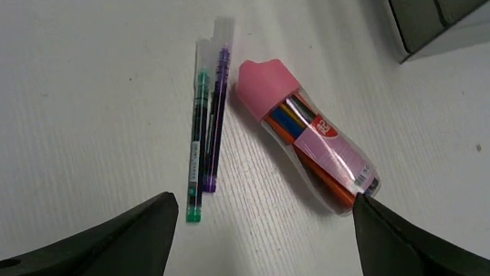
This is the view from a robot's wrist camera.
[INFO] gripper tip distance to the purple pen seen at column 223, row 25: 0.195 m
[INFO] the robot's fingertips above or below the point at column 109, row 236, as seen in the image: above
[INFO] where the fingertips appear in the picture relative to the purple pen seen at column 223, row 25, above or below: below
